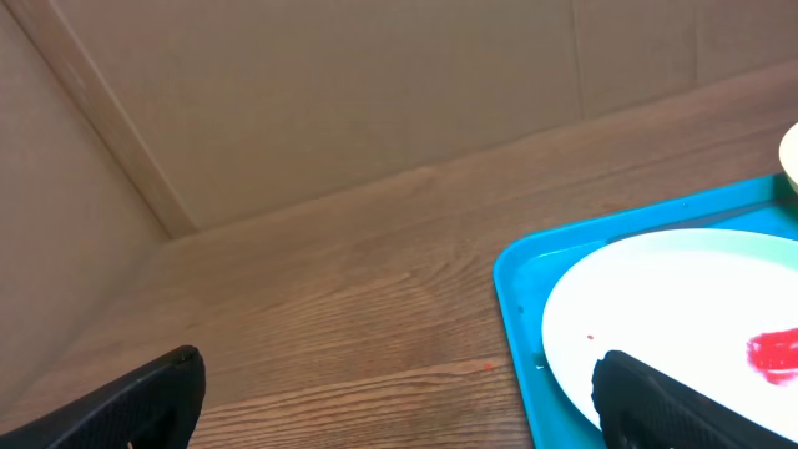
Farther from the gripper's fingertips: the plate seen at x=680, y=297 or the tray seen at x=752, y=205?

the tray

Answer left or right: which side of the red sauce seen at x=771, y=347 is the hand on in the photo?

left

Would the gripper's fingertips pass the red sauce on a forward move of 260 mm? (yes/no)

yes

